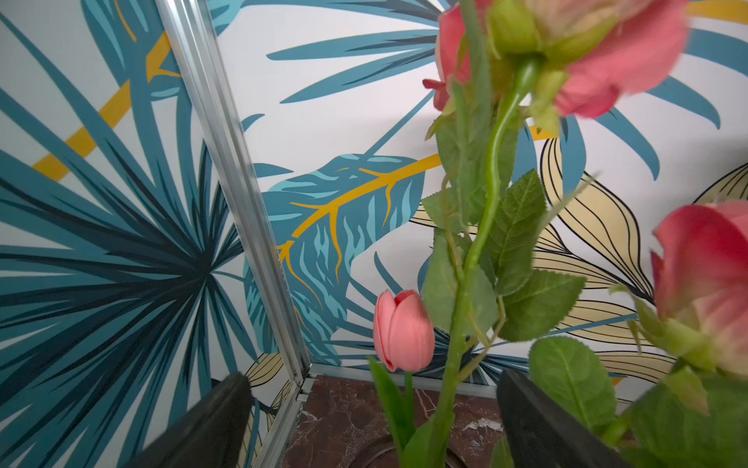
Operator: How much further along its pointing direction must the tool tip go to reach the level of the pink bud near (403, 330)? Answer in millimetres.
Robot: 42
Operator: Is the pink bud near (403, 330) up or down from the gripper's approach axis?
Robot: down
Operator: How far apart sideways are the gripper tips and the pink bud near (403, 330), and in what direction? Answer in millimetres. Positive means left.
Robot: -16
